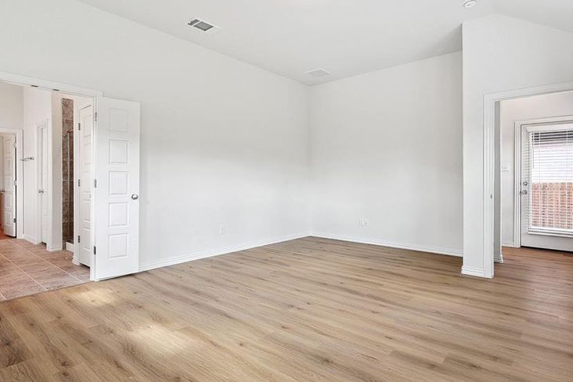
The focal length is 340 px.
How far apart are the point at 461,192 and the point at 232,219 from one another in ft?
11.9

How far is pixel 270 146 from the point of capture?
20.7ft

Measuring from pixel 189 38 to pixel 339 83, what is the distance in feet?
10.3

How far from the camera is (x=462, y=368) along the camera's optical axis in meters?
2.19

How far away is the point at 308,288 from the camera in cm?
373

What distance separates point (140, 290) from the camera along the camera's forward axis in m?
3.59

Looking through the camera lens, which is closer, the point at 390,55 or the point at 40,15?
the point at 40,15

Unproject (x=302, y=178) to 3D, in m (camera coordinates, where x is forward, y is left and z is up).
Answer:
(7.05, -0.32, 0.27)

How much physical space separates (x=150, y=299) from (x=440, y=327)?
2.62 metres

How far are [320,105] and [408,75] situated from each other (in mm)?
1853

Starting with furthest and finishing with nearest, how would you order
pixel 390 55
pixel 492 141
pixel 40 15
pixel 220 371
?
pixel 390 55 > pixel 492 141 > pixel 40 15 > pixel 220 371

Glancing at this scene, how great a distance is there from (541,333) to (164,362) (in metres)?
2.79

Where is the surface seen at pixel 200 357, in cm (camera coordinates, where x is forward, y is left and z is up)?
(224, 57, -110)

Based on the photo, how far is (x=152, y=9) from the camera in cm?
385

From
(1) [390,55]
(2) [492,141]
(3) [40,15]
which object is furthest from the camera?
(1) [390,55]

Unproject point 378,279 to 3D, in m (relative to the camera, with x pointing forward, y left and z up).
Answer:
(4.11, -1.09, -1.04)

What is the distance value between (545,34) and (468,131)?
1263 mm

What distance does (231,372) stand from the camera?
2.08 meters

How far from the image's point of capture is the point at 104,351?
229 centimetres

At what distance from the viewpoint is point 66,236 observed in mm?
5651

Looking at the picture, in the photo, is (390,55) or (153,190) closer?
(153,190)

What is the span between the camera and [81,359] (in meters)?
2.18

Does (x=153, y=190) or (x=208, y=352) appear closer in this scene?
(x=208, y=352)
